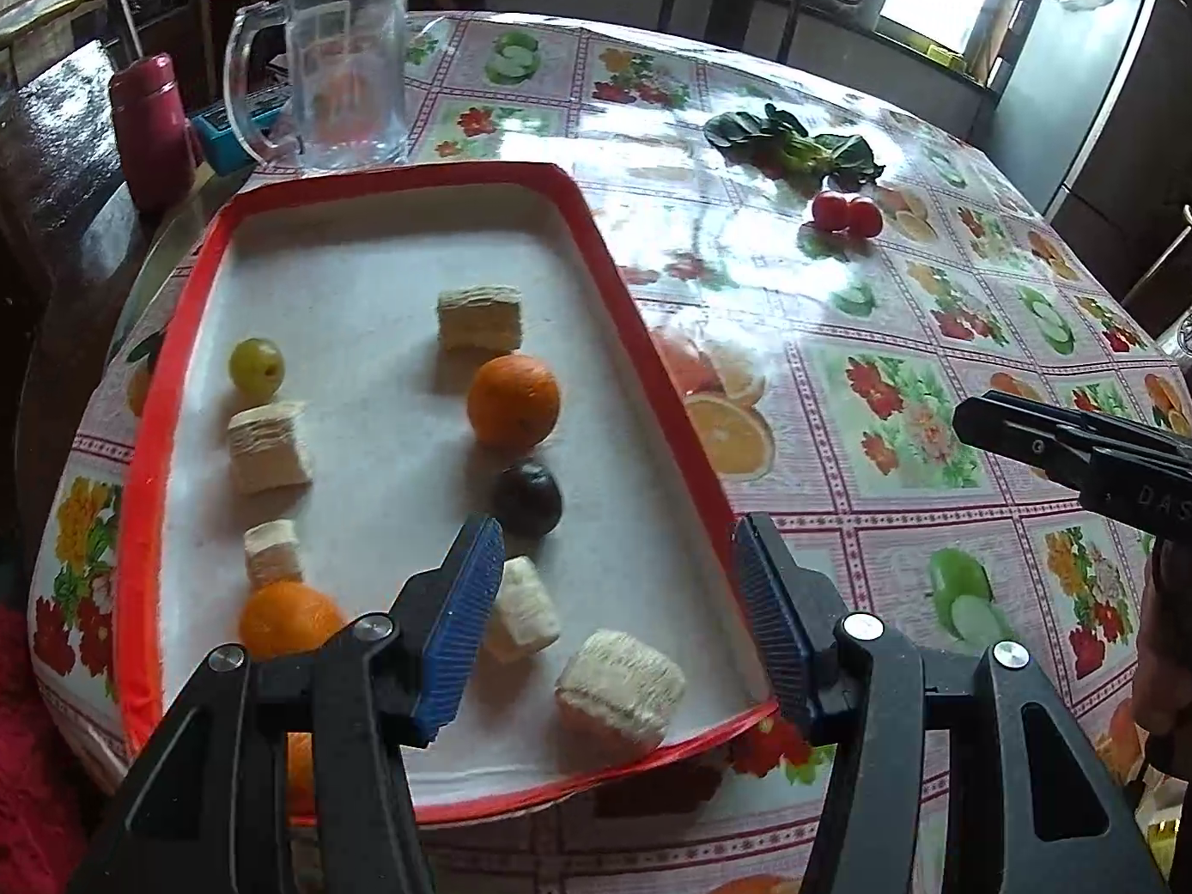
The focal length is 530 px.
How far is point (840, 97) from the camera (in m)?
0.531
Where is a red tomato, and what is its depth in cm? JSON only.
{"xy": [826, 209], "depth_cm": 35.9}
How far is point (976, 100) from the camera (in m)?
1.368
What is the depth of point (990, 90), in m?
1.308
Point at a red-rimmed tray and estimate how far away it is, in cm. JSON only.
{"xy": [335, 267], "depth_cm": 24.6}
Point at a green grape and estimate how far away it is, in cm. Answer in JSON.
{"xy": [254, 364], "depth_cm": 17.7}
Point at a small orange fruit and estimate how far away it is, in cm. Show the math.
Position in the image: (512, 399)
Endpoints: (467, 401), (559, 401)
Apparent size = 559 - 467 = 92 px
True size: about 3.3 cm
Distance from the camera = focal length * true size / apparent size = 530 * 3.3 / 92 = 19.0 cm
